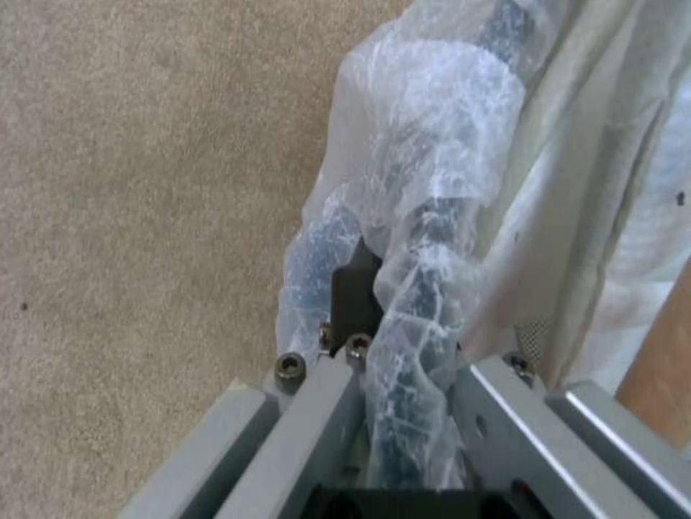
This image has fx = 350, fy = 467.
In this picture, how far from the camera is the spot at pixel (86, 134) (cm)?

~33.9 centimetres.

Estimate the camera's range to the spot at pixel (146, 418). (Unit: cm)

~31.8 centimetres.

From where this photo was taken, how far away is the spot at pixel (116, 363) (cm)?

~32.1 centimetres.

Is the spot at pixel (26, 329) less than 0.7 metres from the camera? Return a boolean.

True

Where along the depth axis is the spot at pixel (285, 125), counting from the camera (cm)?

~37.0 centimetres.

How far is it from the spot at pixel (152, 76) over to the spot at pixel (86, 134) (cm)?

~7.5 centimetres.

